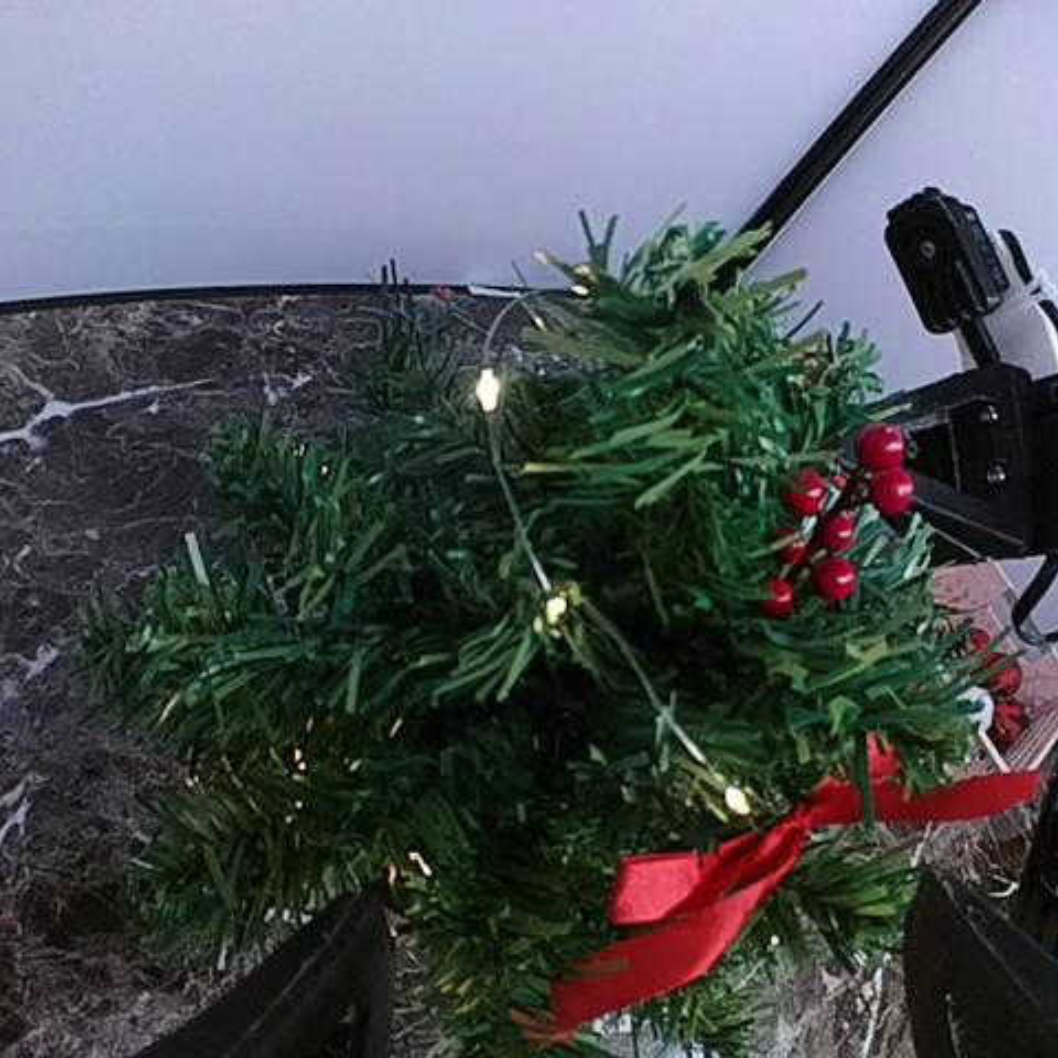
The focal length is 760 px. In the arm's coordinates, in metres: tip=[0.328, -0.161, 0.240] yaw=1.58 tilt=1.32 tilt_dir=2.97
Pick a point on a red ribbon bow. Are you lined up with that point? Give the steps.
Red ribbon bow: pixel (699, 902)
Spot straight below the gripper: (529, 983)
Error right in the image ≈ 0.027 m
Error up in the image ≈ 0.017 m
Image right, in the arm's axes = (cos(yaw), sin(yaw)) = (cos(1.58), sin(1.58)) = (-0.009, 1.000)
Image up, in the arm's axes = (-sin(yaw), cos(yaw)) = (-1.000, -0.009)
Move = error right × image right + error up × image up = 0.027 × (-0.009, 1.000) + 0.017 × (-1.000, -0.009) = (-0.017, 0.027) m
New position = tip + move = (0.328, -0.161) + (-0.017, 0.027) = (0.311, -0.134) m
Distance to move = √((-0.017)² + 0.027²) = 0.032 m
Lined up (within 0.02 m)? 0.032 ≥ 0.02, so no
